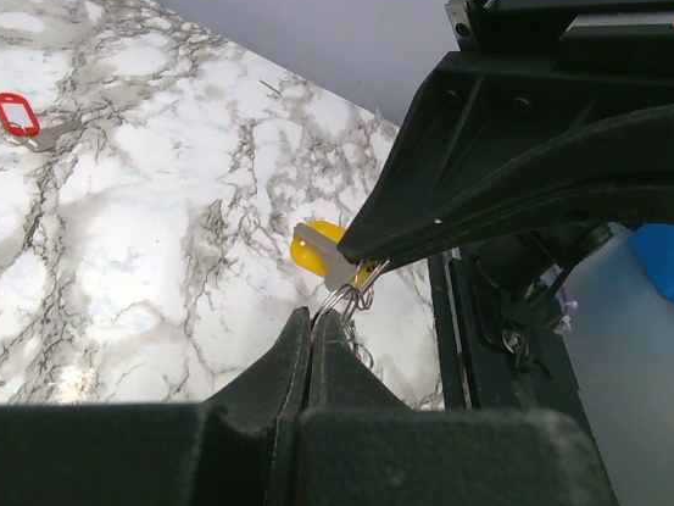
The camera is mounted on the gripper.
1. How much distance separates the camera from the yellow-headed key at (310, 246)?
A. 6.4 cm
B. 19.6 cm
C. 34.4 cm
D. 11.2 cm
B
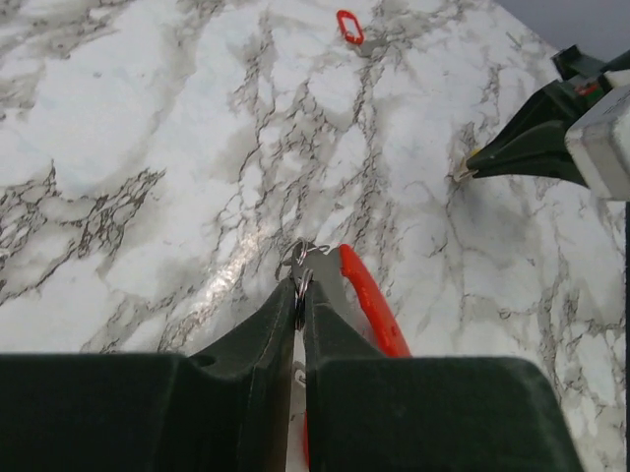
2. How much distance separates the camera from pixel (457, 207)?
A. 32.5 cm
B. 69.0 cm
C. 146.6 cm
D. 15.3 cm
A
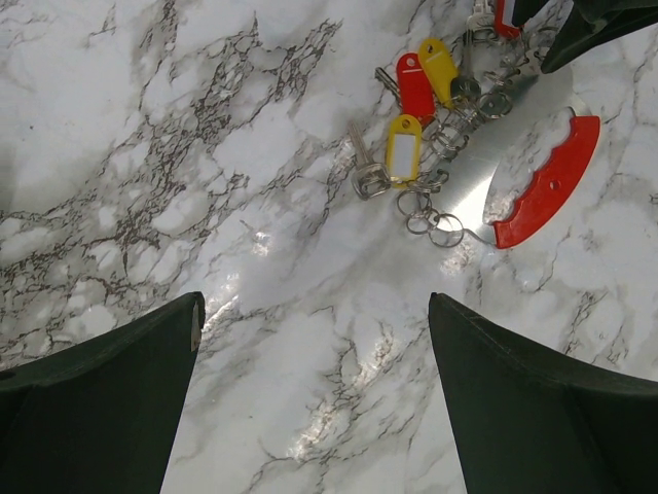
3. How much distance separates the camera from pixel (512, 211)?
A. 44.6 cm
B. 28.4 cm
B
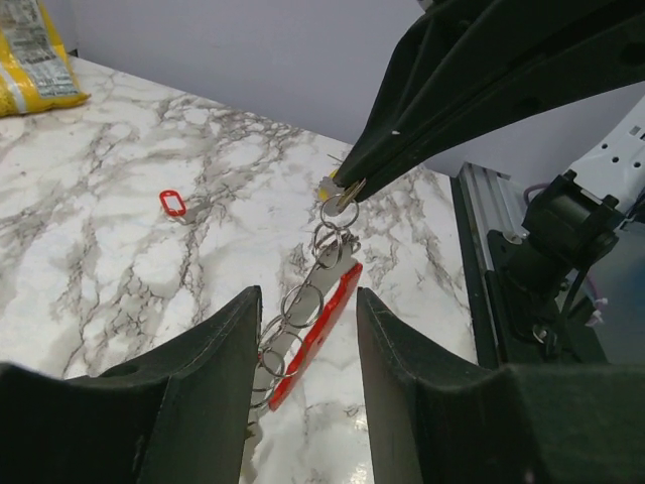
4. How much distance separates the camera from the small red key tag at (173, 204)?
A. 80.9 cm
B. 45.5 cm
B
